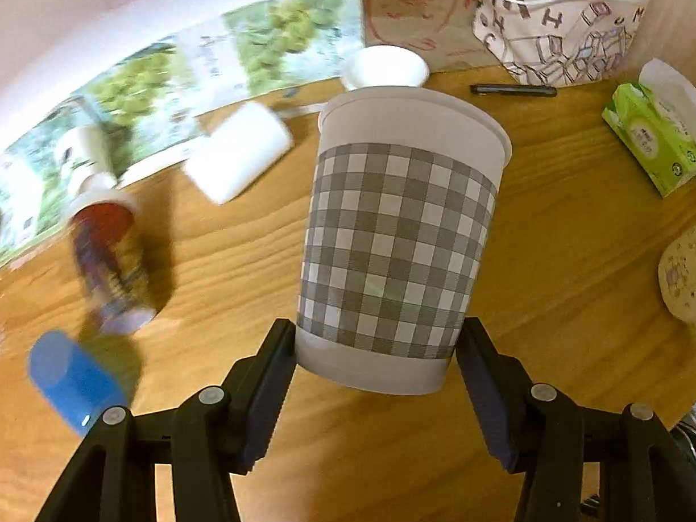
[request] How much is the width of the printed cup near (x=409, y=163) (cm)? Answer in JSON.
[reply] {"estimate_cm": 5.4}
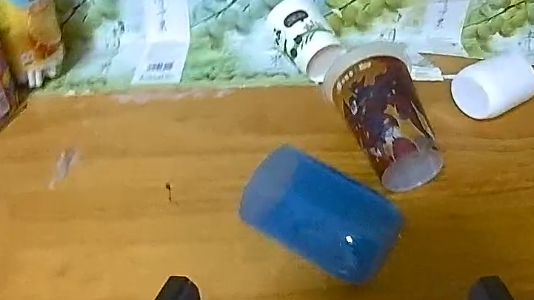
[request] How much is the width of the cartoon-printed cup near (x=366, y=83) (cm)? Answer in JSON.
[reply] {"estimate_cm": 6.4}
